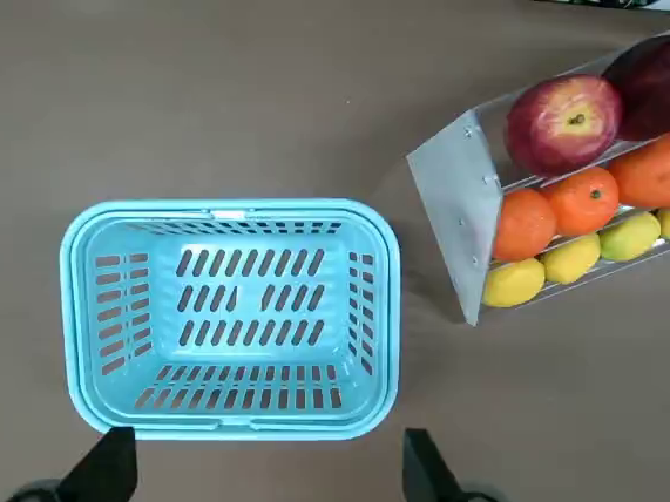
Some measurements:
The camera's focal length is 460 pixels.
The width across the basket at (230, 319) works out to 0.318 m.
